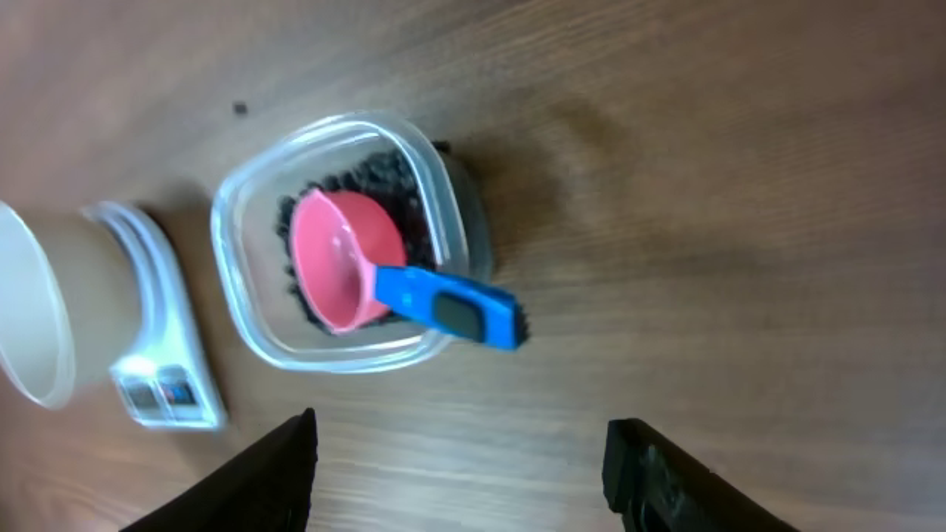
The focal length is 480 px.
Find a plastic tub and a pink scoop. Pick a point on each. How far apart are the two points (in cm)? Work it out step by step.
Plastic tub: at (327, 147), depth ~ 23.3 cm
Pink scoop: at (362, 229), depth ~ 23.7 cm
Difference across the image ~ 4.3 cm
Depth difference = 23.7 - 23.3 = 0.4 cm
Total distance = sqrt(difference across the image**2 + depth difference**2) = sqrt(4.3**2 + 0.4**2) = 4.3 cm
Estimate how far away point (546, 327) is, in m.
0.26
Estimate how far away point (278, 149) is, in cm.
24.2
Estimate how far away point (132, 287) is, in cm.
39.4
